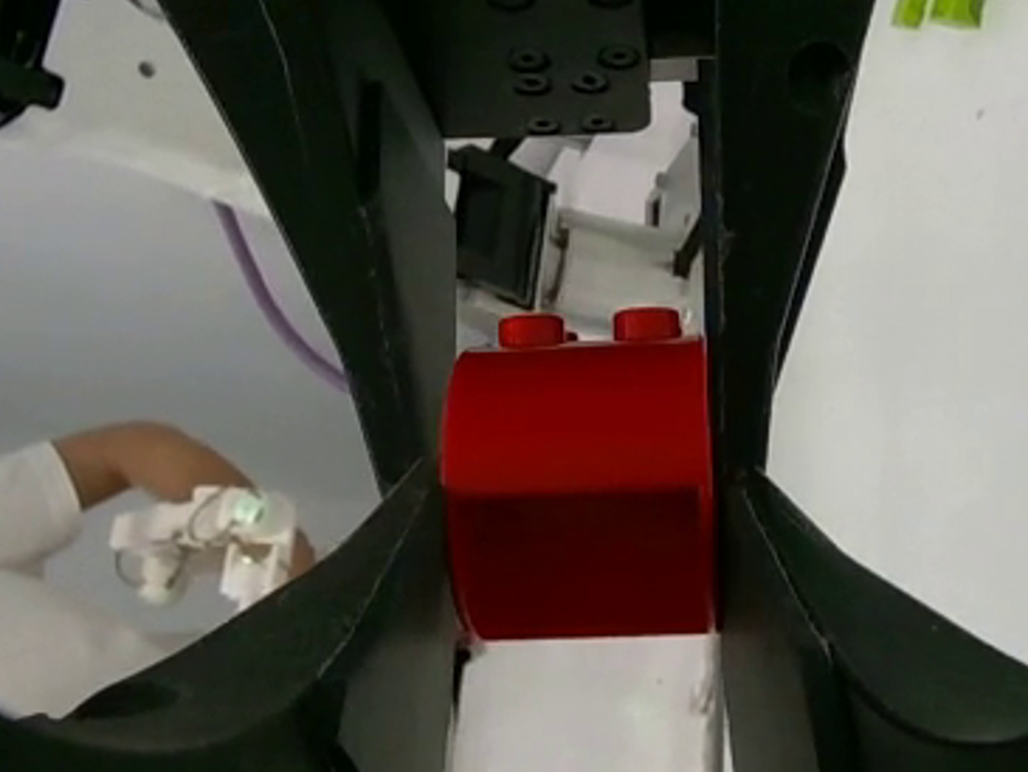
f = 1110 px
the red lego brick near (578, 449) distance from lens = 13.1 centimeters
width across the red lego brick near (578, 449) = 3.1 centimeters
